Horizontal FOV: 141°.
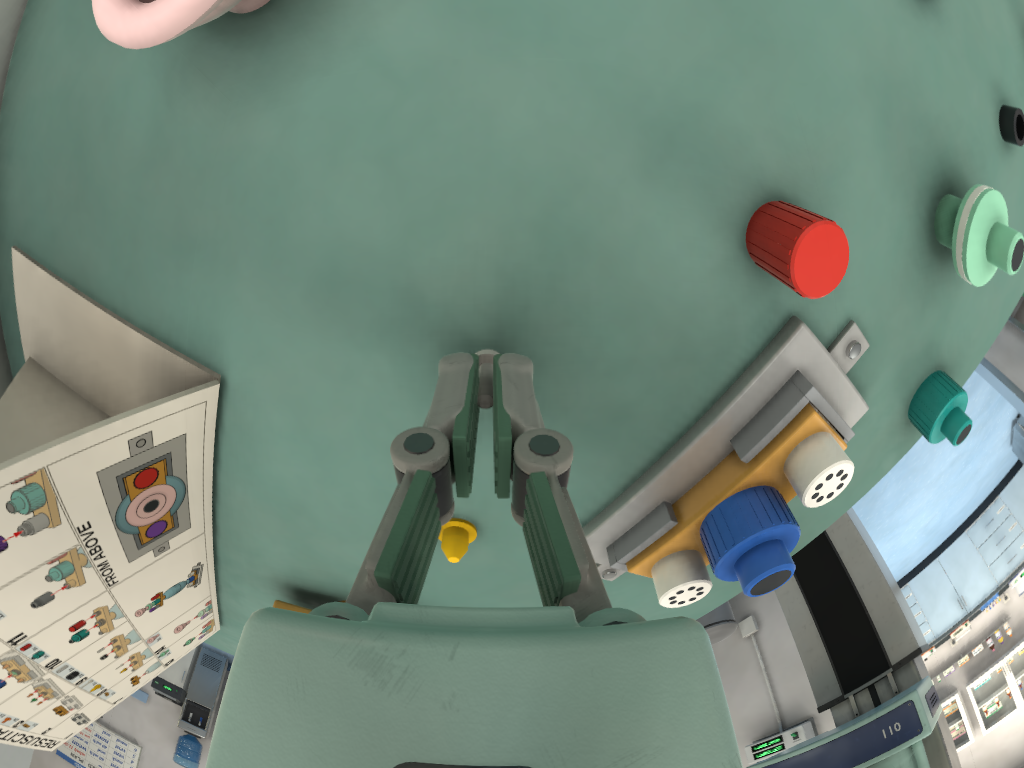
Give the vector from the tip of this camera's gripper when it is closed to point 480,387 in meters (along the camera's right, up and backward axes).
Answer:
(-0.002, 0.006, -0.005)

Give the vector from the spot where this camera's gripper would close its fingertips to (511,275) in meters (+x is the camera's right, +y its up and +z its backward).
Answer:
(0.009, 0.047, -0.011)

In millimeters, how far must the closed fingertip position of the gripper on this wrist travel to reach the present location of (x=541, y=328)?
42

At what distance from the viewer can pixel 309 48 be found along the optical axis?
0.10 m

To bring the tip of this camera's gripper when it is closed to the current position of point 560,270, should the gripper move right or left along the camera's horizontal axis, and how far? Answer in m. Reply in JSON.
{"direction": "right", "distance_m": 0.026}

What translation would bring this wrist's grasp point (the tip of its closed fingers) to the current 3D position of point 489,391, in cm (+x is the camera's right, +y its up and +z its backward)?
(0.1, 0.5, -0.3)

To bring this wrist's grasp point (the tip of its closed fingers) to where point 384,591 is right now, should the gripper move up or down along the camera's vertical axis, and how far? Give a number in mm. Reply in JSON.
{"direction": "down", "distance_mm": 34}

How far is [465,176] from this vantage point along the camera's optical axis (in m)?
0.13

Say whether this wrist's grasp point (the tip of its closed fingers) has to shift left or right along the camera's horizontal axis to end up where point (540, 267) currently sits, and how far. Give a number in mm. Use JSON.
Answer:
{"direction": "right", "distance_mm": 19}

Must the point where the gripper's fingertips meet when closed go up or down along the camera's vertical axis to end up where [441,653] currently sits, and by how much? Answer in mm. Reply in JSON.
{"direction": "down", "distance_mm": 28}

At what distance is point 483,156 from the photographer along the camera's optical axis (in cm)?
12.3

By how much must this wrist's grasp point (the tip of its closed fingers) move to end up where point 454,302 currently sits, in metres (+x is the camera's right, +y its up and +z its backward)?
(-0.013, 0.038, -0.016)

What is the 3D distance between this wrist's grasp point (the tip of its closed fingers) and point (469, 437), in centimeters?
2.9

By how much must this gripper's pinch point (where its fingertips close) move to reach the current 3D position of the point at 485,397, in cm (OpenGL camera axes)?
(0.0, 0.3, -0.1)

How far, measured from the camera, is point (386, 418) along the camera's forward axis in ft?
0.60

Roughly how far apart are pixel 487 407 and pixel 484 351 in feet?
0.08

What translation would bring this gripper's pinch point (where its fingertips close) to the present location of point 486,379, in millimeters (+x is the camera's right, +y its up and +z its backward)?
(0, 9, -8)

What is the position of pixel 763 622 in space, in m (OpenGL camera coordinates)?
(1.131, -1.072, -1.415)
